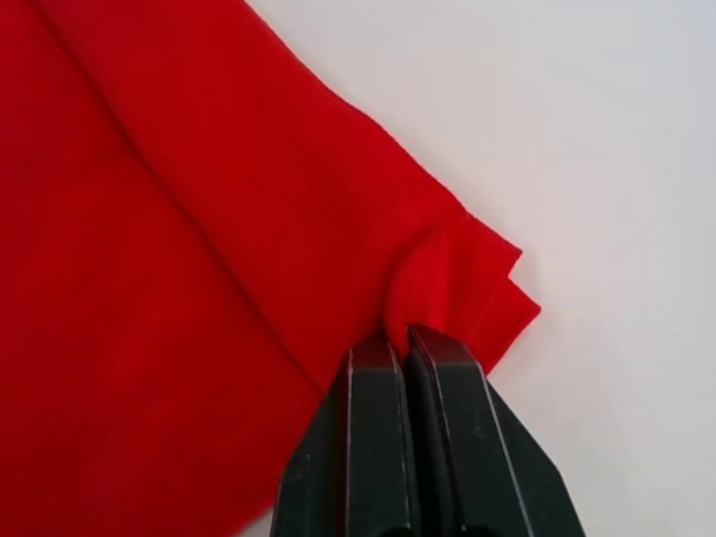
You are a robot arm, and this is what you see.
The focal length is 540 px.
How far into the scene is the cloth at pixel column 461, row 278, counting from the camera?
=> 104 mm.
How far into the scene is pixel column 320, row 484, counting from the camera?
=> 61 mm.
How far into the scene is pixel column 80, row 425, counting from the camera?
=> 105 mm.
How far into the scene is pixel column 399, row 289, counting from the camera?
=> 100 mm.
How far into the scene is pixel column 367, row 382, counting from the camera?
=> 72 mm.
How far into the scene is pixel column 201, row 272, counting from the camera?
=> 119 mm.
